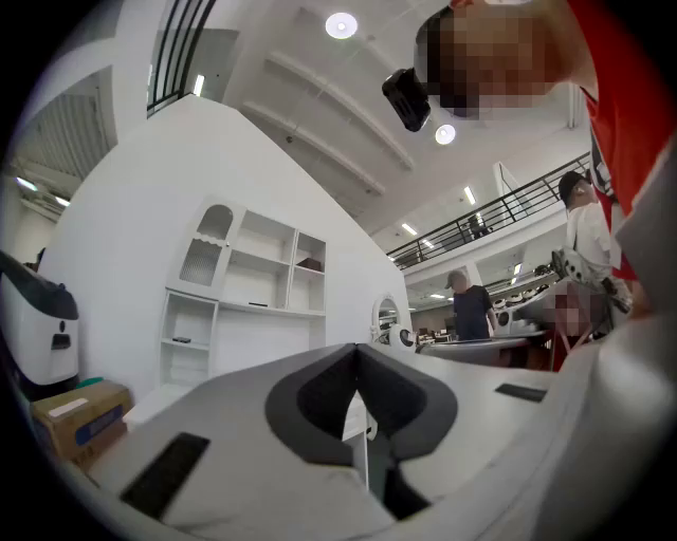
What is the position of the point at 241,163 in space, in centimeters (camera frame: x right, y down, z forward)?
(-98.7, -104.5, 125.2)

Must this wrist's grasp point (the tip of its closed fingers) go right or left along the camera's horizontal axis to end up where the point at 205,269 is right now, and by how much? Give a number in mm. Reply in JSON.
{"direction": "left", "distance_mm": 728}

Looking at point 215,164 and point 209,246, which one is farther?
point 215,164

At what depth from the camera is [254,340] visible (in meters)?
0.95

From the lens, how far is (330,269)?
161.9 centimetres

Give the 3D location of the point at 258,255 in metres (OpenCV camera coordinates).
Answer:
(-0.537, -0.089, 0.960)

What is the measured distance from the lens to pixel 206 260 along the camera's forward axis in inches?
28.01

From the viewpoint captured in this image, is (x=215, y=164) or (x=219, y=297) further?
(x=215, y=164)

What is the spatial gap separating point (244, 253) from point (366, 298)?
1.36 metres

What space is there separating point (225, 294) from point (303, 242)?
72.4 cm

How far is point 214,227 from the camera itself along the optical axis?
2.546 ft

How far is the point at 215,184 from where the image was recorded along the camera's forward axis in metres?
1.03

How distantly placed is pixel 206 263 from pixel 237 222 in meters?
0.32

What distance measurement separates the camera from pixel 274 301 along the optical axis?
3.694ft

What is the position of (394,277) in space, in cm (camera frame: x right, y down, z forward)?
(82.1, 13.4, 244.2)

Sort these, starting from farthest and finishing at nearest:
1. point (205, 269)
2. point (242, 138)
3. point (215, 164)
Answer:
point (242, 138) > point (215, 164) > point (205, 269)

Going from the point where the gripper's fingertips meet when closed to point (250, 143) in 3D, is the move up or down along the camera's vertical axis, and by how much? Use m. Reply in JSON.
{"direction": "up", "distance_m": 1.481}

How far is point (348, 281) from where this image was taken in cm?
173.2

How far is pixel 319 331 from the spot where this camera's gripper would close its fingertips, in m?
1.07

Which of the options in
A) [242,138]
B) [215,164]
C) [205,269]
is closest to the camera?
[205,269]

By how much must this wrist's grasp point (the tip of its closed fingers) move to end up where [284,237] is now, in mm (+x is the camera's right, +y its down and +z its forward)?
(-493, -320, 1171)

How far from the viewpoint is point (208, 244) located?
739 mm

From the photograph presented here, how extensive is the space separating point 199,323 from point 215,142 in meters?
1.69

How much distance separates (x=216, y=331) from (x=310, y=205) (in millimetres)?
1503

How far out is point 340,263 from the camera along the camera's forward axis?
1.74 meters

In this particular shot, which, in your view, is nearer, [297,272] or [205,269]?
[205,269]

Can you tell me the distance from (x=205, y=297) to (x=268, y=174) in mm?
1371
